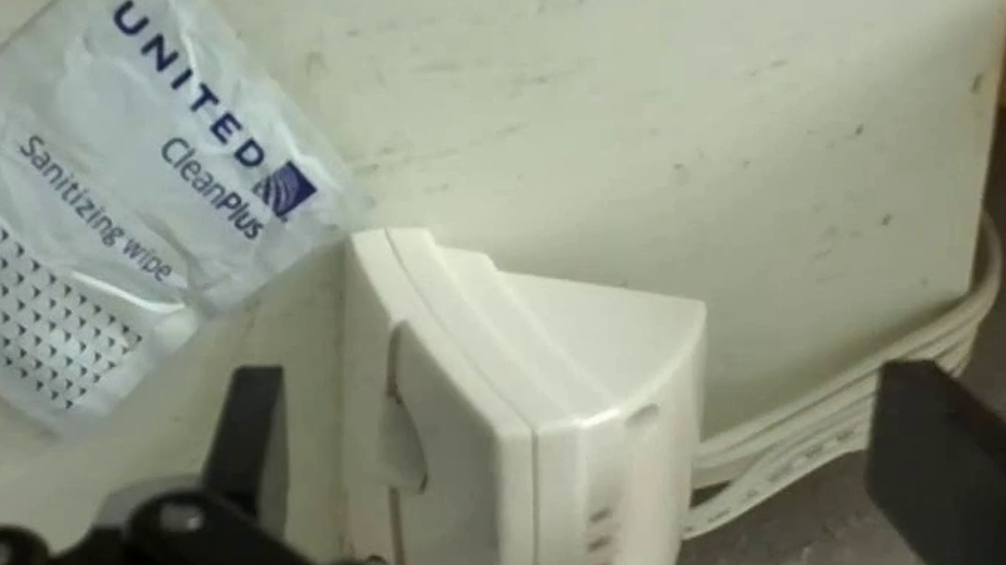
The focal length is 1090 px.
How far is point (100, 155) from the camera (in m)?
0.186
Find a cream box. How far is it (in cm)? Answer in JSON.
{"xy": [465, 450], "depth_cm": 18.3}
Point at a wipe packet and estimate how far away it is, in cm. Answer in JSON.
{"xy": [90, 184], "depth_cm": 18.7}
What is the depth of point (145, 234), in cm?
19.4
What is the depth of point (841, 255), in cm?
23.4
